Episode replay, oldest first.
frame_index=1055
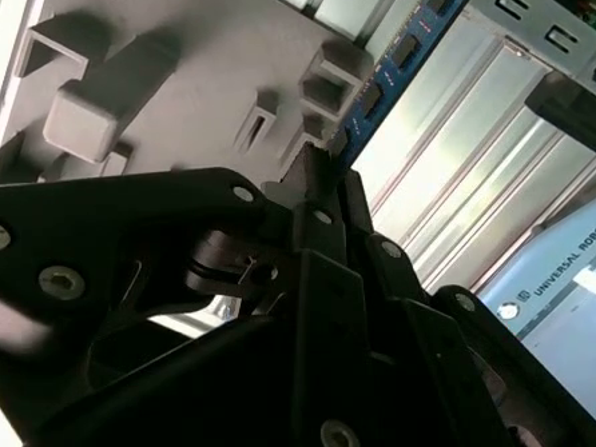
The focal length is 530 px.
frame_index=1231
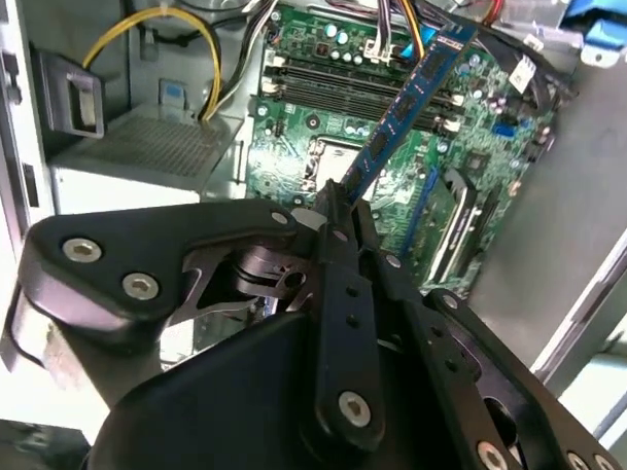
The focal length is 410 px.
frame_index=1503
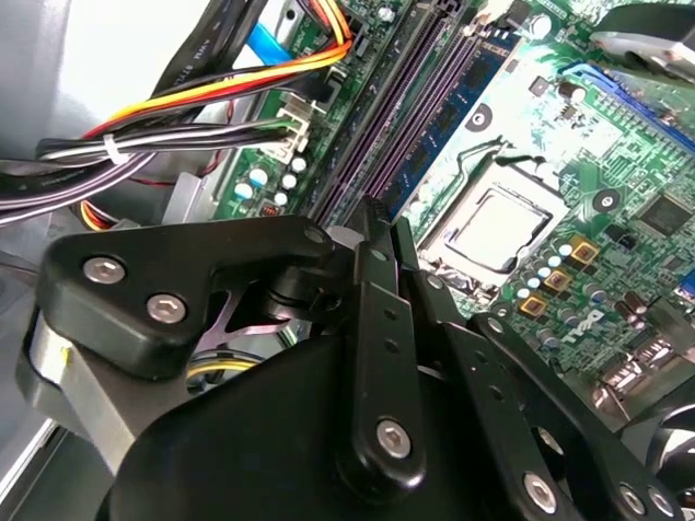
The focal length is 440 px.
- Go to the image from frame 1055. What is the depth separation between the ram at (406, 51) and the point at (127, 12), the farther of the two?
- 186 millimeters
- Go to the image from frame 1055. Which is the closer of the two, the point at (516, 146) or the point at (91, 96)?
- the point at (91, 96)
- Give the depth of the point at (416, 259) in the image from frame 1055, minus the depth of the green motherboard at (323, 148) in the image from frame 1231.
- 83 millimeters
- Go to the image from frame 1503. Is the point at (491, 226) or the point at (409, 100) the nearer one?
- the point at (409, 100)
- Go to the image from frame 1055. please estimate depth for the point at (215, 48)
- 345 millimeters
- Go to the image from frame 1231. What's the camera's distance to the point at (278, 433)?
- 64 millimeters
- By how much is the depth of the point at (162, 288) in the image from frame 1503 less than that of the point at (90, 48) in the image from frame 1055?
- 247 millimeters
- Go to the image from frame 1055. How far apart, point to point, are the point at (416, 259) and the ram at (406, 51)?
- 305 millimeters
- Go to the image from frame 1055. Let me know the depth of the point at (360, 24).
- 340 millimeters
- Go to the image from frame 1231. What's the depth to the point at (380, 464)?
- 66 millimeters
